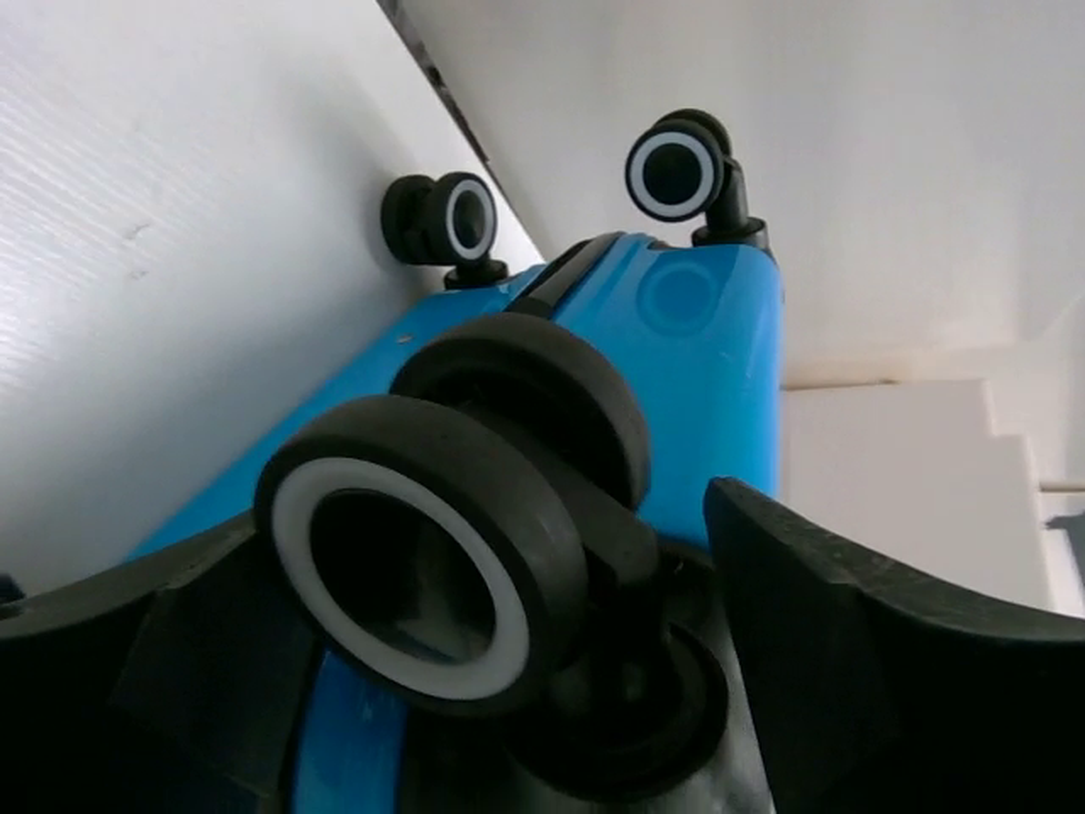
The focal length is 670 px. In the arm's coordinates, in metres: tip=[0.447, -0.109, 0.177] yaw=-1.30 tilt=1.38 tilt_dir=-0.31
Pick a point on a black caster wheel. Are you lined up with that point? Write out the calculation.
Black caster wheel: at (426, 568)
Where the gripper would land if lowered vertically: (17, 485)
Gap right in the picture ≈ -0.054 m (measured in the arm's xy plane; from this camera angle, the point appears right of the landing spot)
Gap up in the picture ≈ -0.010 m
Picture right, in the arm's axes = (cos(yaw), sin(yaw)) = (cos(-1.30), sin(-1.30)) = (0.267, -0.964)
Picture up, in the arm's axes = (-sin(yaw), cos(yaw)) = (0.964, 0.267)
Move = gap right × picture right + gap up × picture up = -0.054 × (0.267, -0.964) + (-0.010) × (0.964, 0.267) = (-0.024, 0.049) m
Target = tip + move = (0.447, -0.109) + (-0.024, 0.049) = (0.423, -0.060) m
Distance to move = √((-0.024)² + 0.049²) = 0.055 m
Lined up (within 0.02 m)? 0.055 ≥ 0.02, so no
